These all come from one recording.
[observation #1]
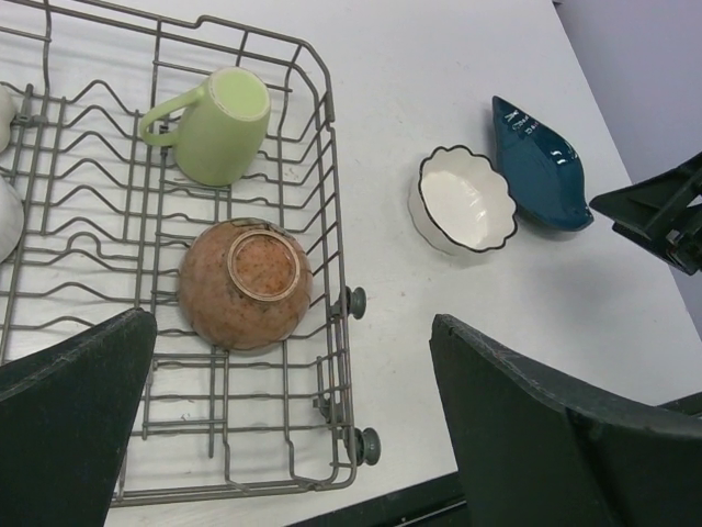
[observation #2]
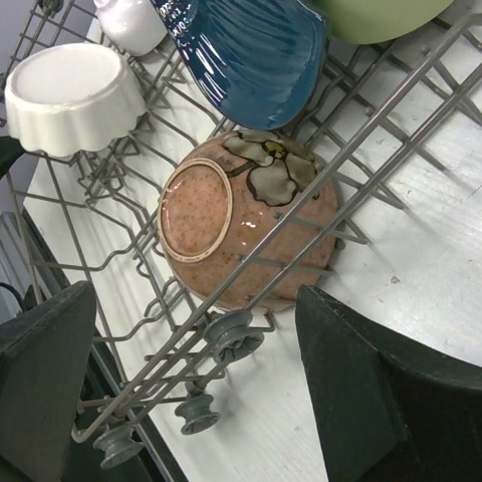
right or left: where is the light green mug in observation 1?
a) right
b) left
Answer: b)
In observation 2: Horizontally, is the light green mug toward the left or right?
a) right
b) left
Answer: a)
